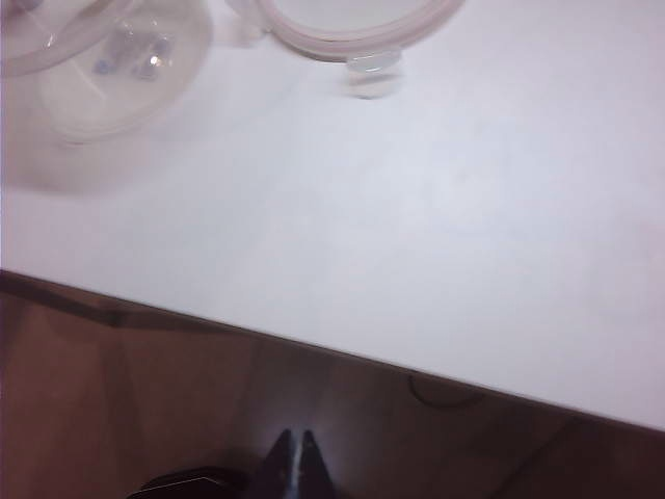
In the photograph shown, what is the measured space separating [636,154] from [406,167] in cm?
11.3

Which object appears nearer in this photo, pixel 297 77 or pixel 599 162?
pixel 599 162

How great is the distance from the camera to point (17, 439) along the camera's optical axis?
1.142 meters

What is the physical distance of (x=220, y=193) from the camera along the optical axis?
28.5 centimetres

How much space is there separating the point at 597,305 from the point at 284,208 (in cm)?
16.6

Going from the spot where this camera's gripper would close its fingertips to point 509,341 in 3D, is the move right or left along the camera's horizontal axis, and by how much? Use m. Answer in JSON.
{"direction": "right", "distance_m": 0.087}

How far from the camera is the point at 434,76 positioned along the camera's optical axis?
0.279 meters

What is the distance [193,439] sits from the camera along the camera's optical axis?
102.8cm

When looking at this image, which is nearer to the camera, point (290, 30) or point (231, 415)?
point (290, 30)

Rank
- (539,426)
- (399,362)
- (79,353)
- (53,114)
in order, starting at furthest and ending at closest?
(79,353) → (539,426) → (53,114) → (399,362)

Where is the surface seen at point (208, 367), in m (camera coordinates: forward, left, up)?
(1.076, 0.296, -0.271)

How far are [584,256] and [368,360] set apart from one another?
113 millimetres

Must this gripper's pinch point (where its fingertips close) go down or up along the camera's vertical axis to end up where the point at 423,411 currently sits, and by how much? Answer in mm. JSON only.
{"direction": "down", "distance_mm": 281}

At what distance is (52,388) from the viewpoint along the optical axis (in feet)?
3.818

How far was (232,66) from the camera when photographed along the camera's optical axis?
320mm

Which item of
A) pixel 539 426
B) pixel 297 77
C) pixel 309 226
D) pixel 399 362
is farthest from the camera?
pixel 539 426

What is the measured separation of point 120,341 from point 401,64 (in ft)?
3.591

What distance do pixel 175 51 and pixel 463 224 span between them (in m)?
0.239

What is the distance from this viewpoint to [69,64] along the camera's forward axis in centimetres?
35.8

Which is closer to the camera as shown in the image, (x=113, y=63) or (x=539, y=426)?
(x=113, y=63)

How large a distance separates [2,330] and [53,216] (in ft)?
3.966

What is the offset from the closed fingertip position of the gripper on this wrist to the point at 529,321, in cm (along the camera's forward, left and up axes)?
(12.3, -9.7, 0.3)

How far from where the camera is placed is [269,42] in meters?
0.319

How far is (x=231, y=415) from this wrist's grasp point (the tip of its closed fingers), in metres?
1.007

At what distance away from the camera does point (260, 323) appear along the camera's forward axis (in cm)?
24.9

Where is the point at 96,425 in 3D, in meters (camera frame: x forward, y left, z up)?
(1.101, 0.562, -0.412)

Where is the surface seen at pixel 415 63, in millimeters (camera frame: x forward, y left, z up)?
(285, -46, 111)
